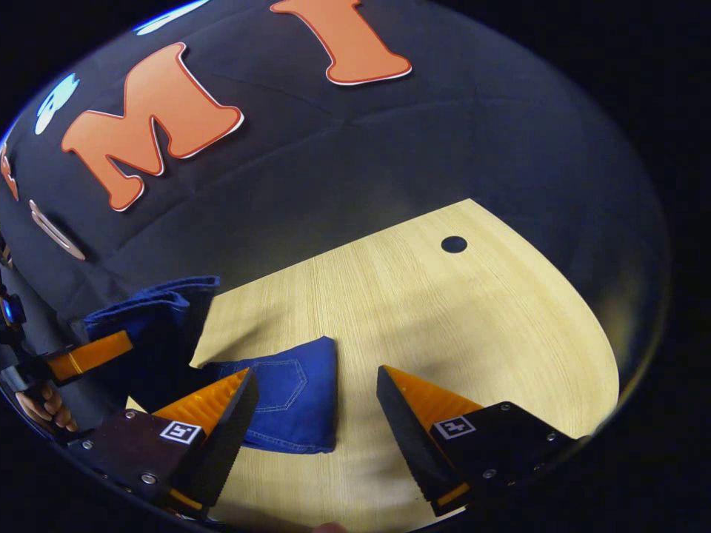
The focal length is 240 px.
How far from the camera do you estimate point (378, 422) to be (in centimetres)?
24.0

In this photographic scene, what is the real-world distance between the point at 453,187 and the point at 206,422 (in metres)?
0.602

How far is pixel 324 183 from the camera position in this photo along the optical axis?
41.1 centimetres

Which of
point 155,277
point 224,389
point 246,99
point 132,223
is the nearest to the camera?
point 224,389

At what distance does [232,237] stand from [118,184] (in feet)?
0.958

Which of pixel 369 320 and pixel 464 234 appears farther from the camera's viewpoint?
pixel 464 234

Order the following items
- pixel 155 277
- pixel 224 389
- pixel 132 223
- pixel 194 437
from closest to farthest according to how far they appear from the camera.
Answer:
1. pixel 194 437
2. pixel 224 389
3. pixel 132 223
4. pixel 155 277

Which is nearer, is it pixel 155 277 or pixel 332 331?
pixel 332 331

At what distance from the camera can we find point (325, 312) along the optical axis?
1.426ft

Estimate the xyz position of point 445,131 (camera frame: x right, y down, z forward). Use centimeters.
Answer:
(19.5, -30.1, 37.7)

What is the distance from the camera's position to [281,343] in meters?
0.406

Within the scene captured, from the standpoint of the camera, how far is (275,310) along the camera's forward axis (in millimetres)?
485

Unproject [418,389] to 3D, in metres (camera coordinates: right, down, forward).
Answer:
(0.038, 0.076, 0.112)

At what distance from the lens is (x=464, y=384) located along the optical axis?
247 millimetres

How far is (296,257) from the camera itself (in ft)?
1.791

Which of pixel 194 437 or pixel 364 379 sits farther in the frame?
pixel 364 379

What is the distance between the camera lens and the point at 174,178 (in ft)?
0.977

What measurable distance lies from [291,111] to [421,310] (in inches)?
16.39

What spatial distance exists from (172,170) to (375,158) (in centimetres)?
36.6

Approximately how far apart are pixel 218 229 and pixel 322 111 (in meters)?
0.330

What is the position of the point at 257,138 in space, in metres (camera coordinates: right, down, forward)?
(-0.146, -0.237, 0.305)

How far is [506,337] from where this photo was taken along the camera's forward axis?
0.276m

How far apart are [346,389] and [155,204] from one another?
504 mm
